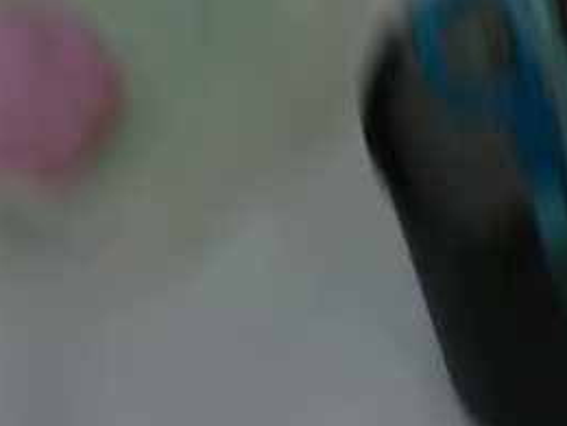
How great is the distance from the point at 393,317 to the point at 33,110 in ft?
0.418

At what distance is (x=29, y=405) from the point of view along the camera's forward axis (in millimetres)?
401

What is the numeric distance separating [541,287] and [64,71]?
0.676 feet

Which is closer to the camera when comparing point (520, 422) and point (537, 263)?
point (537, 263)

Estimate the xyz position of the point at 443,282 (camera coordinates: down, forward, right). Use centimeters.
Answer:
(1.5, 28.2, 3.4)

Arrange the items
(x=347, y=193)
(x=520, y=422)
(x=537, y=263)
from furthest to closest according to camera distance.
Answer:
(x=347, y=193)
(x=520, y=422)
(x=537, y=263)

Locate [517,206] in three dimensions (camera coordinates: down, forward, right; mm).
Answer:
(-1, 274, 49)

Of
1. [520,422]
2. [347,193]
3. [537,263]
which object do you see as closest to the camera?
[537,263]

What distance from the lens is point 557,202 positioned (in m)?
0.273

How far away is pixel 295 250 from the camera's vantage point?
0.405 meters

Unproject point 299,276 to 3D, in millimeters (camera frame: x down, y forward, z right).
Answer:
(19, 400, 5)

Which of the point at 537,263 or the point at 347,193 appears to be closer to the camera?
the point at 537,263

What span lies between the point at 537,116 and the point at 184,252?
15.9 centimetres

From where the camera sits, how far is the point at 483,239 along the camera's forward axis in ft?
0.877

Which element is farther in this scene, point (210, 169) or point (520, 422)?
point (210, 169)

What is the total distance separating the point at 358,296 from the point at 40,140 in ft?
0.354

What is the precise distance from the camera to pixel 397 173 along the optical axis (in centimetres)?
28.1

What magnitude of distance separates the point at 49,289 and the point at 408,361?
0.121m

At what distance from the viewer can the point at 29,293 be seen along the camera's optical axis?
16.70 inches

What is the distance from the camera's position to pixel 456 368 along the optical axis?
0.322 m

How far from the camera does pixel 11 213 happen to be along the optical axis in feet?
1.457

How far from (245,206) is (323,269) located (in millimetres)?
38

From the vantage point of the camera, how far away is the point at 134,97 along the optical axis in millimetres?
438
